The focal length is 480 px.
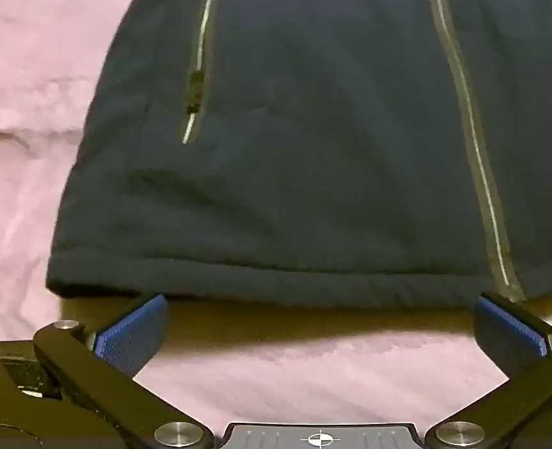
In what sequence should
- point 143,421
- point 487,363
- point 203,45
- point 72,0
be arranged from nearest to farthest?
point 143,421
point 487,363
point 203,45
point 72,0

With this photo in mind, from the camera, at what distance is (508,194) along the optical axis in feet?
0.856

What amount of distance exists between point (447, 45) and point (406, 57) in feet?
0.123

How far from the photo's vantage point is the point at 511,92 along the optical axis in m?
0.287

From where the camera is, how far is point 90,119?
0.907 ft

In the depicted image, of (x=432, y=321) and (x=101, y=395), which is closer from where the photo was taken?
(x=101, y=395)

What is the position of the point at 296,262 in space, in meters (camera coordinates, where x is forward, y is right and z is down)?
(0.241, 0.010, 0.019)

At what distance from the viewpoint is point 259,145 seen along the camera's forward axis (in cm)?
25.9

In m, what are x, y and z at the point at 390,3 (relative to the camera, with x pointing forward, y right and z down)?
(0.326, 0.084, -0.166)

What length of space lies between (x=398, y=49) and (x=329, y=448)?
293mm

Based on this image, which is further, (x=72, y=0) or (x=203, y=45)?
(x=72, y=0)

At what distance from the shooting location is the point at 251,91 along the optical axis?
0.910ft

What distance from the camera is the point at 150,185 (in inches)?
9.75

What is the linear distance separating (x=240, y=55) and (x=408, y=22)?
0.128m

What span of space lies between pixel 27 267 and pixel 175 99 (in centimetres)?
14.1

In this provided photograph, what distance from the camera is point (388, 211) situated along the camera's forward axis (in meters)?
0.253

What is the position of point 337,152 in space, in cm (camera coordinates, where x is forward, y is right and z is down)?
(26.3, 3.4, -4.0)

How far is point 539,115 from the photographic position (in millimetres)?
276

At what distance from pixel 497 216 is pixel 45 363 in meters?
0.246

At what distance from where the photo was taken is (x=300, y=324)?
0.834 feet

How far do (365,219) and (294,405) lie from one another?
0.345 ft

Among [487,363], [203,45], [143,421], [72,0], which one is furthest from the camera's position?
[72,0]
